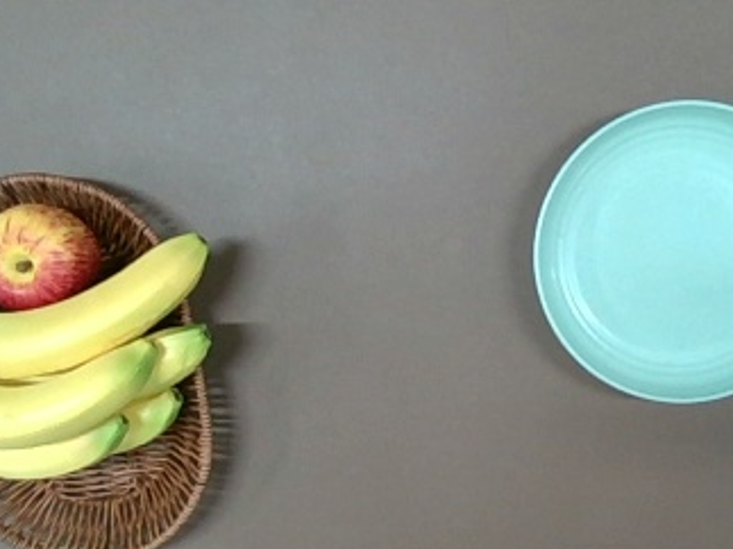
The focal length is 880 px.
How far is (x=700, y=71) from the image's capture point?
56.9 centimetres

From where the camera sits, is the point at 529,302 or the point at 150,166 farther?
the point at 150,166

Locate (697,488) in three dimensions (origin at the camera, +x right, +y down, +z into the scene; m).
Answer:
(0.235, 0.153, 0.593)

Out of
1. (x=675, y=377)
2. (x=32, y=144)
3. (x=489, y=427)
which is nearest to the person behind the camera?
(x=675, y=377)

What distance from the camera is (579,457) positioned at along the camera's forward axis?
1.994 ft

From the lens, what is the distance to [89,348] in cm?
57.4

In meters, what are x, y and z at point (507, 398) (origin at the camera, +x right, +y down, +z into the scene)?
(0.100, 0.088, 0.614)

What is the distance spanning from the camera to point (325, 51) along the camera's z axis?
0.615 metres

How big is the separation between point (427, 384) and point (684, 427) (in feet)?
0.604

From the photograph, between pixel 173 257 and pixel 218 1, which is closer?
pixel 173 257

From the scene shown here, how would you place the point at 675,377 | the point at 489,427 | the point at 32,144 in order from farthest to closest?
the point at 32,144 → the point at 489,427 → the point at 675,377

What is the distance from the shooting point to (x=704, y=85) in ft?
1.865

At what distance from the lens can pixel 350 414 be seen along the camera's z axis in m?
0.637

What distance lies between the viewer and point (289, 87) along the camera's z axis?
0.623m

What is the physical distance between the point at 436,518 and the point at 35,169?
1.245 ft

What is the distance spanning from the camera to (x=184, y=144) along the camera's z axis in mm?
640

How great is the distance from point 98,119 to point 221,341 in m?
0.176

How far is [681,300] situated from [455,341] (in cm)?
16.0

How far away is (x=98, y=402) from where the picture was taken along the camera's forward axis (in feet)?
1.863

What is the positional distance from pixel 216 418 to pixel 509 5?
1.167 feet

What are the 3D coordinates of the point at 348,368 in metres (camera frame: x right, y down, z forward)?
(-0.012, 0.068, 0.634)

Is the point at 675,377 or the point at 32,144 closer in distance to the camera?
the point at 675,377

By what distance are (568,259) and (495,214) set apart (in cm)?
5.9
